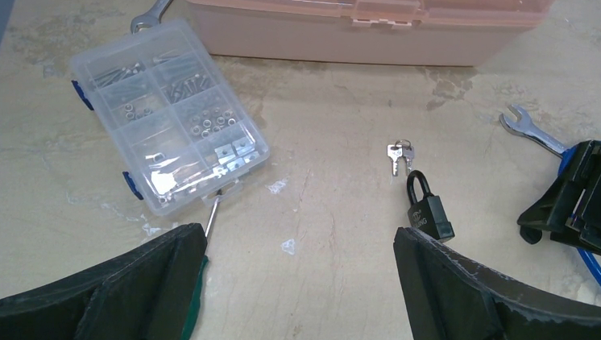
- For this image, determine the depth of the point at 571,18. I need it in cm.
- Approx. 57.3 cm.
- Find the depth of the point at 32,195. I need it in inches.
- Approx. 14.5 in.
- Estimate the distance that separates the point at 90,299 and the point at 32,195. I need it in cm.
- Approx. 37.5 cm.
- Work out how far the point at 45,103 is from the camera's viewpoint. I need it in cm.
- Approx. 40.5 cm.
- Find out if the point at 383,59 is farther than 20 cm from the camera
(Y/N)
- Y.
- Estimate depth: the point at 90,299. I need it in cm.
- Approx. 7.5 cm.
